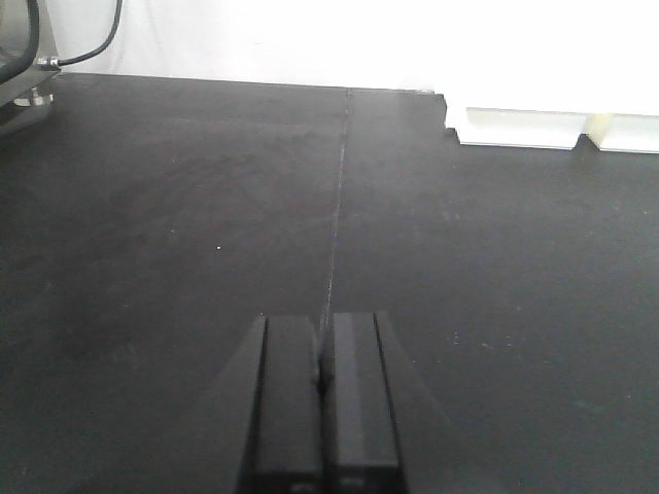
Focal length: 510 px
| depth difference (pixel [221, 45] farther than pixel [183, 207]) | 314 millimeters |
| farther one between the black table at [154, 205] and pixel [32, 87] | pixel [32, 87] |
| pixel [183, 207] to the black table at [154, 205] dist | 27 millimeters |
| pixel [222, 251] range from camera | 404 millimeters |
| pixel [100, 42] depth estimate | 778 millimeters |
